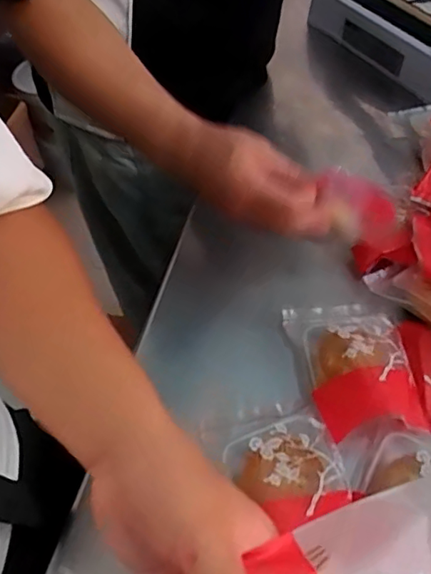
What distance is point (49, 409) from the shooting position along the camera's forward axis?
0.28 metres

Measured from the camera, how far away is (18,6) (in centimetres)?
44.8

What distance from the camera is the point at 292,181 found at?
1.411ft

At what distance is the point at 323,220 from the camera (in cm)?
45.7

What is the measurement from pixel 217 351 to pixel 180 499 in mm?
306

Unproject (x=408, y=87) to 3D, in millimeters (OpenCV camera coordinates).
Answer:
(272, -282, 720)

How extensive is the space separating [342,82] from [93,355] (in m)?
0.68

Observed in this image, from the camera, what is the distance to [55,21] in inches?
17.60

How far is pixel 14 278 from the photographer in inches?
12.31

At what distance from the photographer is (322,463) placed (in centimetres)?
42.3

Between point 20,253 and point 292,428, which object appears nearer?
point 20,253

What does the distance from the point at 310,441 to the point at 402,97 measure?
539 mm

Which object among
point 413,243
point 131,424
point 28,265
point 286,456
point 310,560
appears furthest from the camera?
point 413,243

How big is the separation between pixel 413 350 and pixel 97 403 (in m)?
0.31

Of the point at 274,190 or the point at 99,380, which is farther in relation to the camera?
the point at 274,190

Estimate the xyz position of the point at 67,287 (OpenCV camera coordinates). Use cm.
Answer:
(-8.7, 0.0, 31.9)

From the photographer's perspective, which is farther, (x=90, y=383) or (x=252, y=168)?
(x=252, y=168)

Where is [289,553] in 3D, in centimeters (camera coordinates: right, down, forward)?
(3.4, 12.0, 24.7)

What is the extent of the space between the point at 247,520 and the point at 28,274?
180 mm

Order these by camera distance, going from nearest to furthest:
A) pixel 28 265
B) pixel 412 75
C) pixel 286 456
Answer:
pixel 28 265, pixel 286 456, pixel 412 75

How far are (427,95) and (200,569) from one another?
26.44 inches

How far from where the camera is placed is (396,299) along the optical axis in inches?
19.85

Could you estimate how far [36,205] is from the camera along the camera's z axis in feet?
1.09
